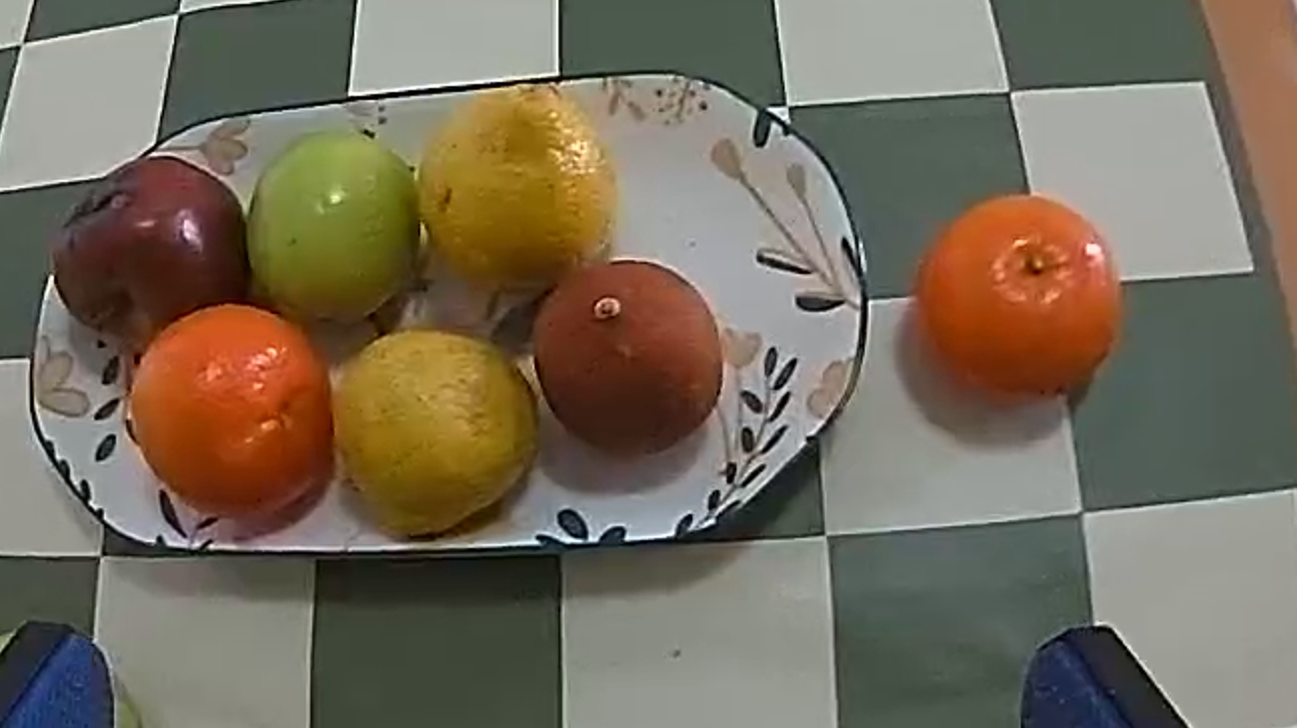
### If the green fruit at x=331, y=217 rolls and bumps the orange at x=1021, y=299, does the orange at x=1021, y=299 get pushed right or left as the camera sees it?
right

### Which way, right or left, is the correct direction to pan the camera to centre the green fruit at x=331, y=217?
left

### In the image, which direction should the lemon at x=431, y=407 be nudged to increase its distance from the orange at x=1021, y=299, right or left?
left

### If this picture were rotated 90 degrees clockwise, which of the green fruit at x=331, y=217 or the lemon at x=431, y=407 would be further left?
the lemon

